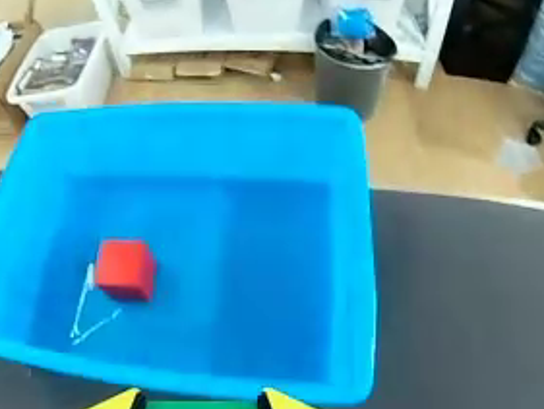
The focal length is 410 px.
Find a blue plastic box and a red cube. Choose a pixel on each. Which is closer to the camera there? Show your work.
Blue plastic box: at (248, 196), depth ≈ 28.8 cm
Red cube: at (122, 260), depth ≈ 24.5 cm
Depths: 24.5 < 28.8
Closer to the camera: red cube
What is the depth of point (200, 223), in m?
0.283
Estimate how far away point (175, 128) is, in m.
0.259
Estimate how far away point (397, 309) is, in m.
0.243
